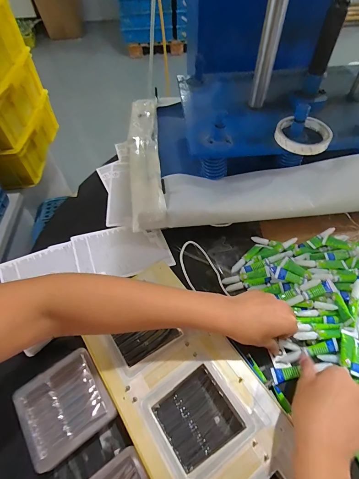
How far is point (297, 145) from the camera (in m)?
0.46
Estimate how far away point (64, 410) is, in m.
0.35
